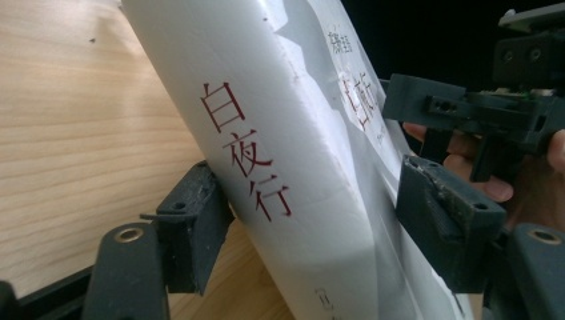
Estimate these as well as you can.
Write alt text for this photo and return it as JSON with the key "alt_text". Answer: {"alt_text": "White book with red Chinese characters on its spine between black gripper jaws, over a wooden surface"}
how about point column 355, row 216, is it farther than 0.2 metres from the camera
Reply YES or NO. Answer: NO.
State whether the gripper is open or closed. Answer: The gripper is open, with its jaws apart on either side of the book.
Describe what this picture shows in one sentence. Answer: A white book with red Chinese characters on its spine sits between black gripper jaws above a light wooden surface, with part of a hand visible at the right.
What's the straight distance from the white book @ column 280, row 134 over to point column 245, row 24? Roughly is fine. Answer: About 0.03 metres.
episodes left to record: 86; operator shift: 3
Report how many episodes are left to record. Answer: There are 86 episodes left to record.
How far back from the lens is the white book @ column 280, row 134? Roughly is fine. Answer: About 0.08 metres.
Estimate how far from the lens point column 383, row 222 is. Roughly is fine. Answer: About 0.09 metres.
